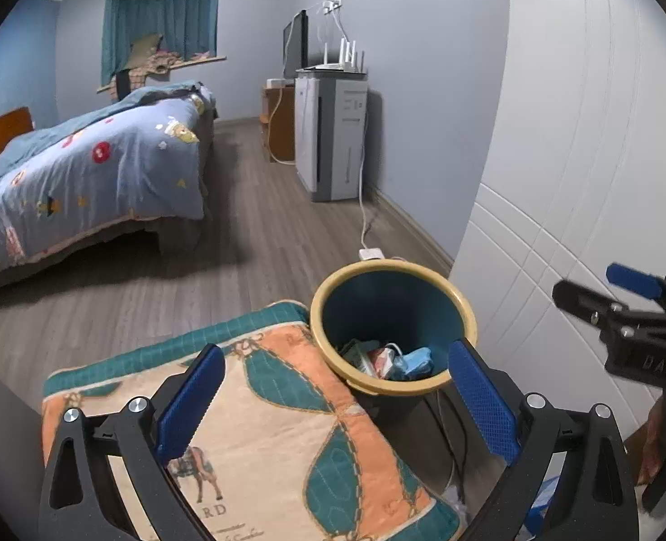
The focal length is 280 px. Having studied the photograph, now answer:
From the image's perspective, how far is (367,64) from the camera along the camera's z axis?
101.1cm

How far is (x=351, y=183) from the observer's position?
124.1cm

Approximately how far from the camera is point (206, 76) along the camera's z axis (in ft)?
7.603

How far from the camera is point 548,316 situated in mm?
364

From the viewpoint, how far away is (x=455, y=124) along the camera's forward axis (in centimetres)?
67.1

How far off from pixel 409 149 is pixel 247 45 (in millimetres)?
2730

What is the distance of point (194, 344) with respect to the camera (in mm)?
363

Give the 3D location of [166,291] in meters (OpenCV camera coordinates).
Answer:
(-0.532, 0.069, 0.778)

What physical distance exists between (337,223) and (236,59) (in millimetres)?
2701

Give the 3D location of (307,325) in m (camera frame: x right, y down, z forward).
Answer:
(-0.041, 0.088, 0.435)

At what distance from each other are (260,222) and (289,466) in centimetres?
97.4

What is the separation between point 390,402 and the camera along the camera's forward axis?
375 mm

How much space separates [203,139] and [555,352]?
1.760m

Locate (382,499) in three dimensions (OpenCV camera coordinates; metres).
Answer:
(0.052, 0.250, 0.224)

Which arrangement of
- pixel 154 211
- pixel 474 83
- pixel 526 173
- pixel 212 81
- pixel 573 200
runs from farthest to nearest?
pixel 212 81 → pixel 154 211 → pixel 474 83 → pixel 526 173 → pixel 573 200

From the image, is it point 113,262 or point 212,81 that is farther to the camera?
point 212,81

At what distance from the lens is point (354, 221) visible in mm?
1133

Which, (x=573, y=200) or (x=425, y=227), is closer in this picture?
(x=573, y=200)

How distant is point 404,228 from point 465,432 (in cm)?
77.9

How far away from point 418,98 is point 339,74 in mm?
347

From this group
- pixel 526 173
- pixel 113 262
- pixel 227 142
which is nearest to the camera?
pixel 526 173

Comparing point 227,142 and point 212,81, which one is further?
point 212,81

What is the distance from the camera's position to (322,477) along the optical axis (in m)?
0.247
